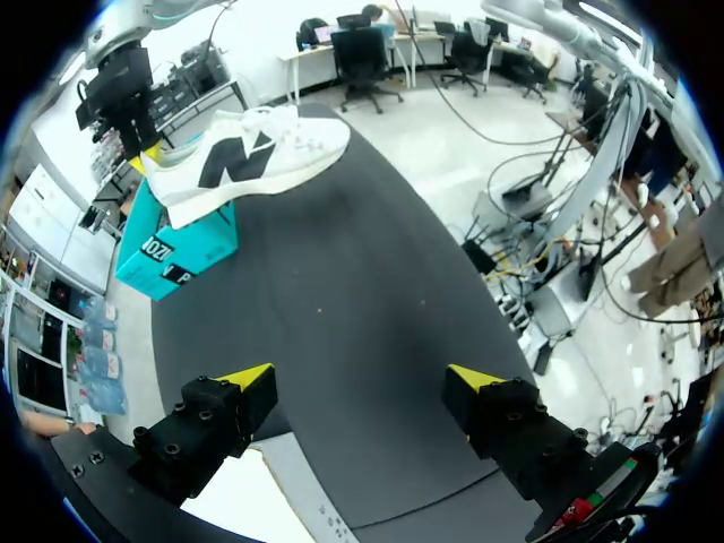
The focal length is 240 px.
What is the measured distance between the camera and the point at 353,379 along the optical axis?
1.105ft

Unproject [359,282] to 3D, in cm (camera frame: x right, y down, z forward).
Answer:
(-0.6, 0.8, 40.2)

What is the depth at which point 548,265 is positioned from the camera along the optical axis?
0.859 metres

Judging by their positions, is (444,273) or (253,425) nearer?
(253,425)

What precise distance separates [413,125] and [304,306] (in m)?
2.098

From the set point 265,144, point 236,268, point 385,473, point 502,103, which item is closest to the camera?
point 265,144

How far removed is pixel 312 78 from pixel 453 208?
2567mm

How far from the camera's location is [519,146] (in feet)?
5.331

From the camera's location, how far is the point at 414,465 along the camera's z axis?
0.268 metres

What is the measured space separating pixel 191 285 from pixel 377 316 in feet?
1.391

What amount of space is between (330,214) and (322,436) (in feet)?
1.332

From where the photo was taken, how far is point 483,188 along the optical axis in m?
1.429

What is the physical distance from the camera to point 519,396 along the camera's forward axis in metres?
0.065

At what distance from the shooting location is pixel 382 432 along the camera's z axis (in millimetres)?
297

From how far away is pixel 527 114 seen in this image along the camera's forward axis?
6.251 feet

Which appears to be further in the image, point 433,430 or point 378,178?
point 378,178

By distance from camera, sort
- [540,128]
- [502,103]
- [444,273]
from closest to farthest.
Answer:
1. [444,273]
2. [540,128]
3. [502,103]

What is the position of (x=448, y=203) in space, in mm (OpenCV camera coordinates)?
(545, -472, 1398)

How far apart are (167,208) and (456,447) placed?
525 millimetres

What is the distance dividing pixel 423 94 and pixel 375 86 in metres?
0.574

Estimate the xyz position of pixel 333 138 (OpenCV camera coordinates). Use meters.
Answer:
(-0.038, -0.177, 0.266)

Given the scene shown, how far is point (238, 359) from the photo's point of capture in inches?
14.43

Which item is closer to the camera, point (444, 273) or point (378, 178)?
point (444, 273)
